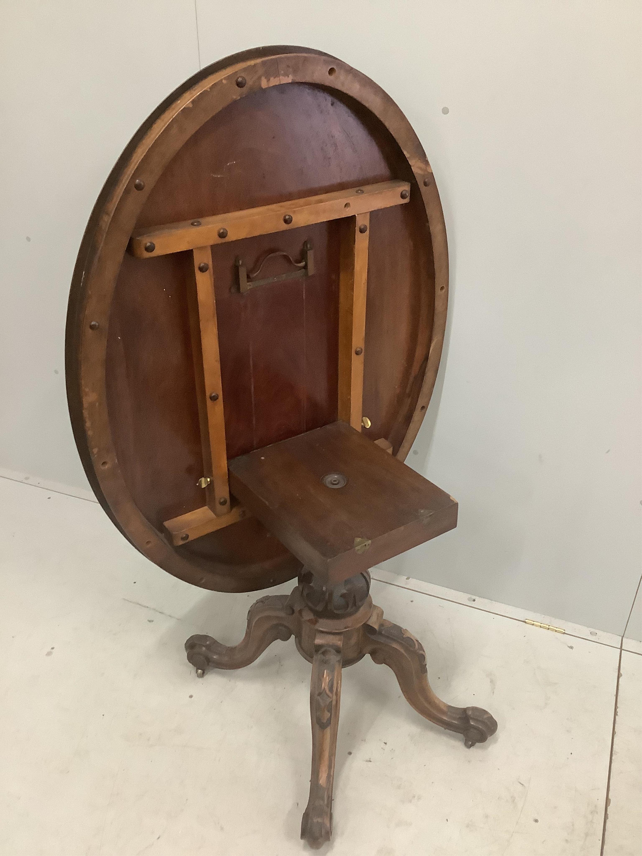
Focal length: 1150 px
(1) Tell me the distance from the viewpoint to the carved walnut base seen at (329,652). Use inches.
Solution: 94.4 inches
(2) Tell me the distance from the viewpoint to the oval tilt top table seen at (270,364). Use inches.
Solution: 89.8 inches
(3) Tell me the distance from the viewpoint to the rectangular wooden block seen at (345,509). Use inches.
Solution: 86.2 inches
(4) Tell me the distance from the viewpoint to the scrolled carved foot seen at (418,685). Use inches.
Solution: 99.1 inches
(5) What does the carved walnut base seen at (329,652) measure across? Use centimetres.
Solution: 56.5 centimetres
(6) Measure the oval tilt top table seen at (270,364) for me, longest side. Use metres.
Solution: 1.518 metres
